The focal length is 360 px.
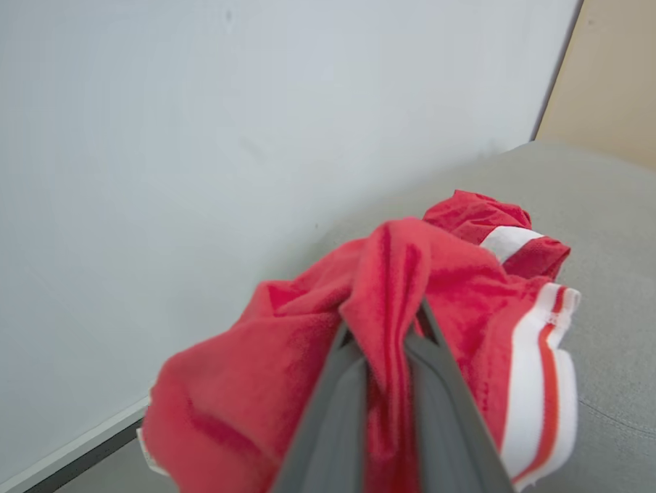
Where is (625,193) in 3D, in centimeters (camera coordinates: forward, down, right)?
(73.4, -12.8, 69.5)

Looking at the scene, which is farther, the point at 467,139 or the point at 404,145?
the point at 467,139

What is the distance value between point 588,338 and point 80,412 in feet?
2.218

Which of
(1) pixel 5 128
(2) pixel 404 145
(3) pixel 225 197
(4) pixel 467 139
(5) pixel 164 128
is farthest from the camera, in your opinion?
(4) pixel 467 139

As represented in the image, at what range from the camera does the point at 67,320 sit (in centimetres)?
45.8

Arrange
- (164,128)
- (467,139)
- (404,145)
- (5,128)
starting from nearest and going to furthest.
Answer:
(5,128) < (164,128) < (404,145) < (467,139)

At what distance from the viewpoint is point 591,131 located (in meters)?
1.242

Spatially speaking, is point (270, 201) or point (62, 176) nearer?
point (62, 176)

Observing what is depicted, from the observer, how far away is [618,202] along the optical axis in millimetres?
687

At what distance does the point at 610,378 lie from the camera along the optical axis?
33.6 centimetres

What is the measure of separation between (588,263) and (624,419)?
0.805 feet

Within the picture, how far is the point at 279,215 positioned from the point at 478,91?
693mm

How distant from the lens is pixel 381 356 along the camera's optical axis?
0.083 meters

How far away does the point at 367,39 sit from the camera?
0.606 meters

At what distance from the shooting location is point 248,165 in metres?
0.549

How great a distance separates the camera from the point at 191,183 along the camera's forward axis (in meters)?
0.499

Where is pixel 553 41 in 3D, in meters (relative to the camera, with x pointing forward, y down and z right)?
(1.185, -0.744, 0.808)

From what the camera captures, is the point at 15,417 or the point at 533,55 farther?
the point at 533,55

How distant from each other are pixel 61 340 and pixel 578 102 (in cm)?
163.4

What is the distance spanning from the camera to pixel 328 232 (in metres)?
0.739

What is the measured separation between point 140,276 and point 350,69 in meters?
0.454

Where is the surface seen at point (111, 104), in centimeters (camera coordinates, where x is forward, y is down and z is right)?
(40.4, -14.8, -22.5)

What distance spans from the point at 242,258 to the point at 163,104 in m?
0.257
